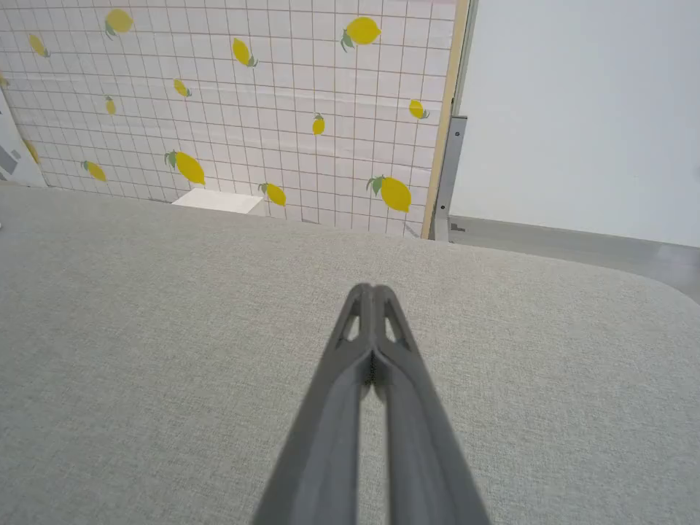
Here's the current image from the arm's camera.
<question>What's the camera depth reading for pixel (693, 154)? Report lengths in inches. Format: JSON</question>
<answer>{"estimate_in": 32.9}</answer>
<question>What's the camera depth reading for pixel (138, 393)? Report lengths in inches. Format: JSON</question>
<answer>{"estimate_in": 9.7}</answer>
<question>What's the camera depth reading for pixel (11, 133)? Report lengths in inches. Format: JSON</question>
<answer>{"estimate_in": 42.6}</answer>
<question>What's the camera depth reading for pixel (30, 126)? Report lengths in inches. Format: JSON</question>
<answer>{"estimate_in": 41.5}</answer>
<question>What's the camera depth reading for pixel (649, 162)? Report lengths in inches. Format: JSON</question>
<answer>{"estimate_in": 34.4}</answer>
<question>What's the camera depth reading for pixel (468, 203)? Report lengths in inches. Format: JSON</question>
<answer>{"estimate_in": 41.2}</answer>
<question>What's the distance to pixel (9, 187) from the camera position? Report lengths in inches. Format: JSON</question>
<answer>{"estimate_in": 21.7}</answer>
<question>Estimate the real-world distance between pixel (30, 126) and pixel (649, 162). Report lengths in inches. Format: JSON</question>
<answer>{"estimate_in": 67.7}</answer>
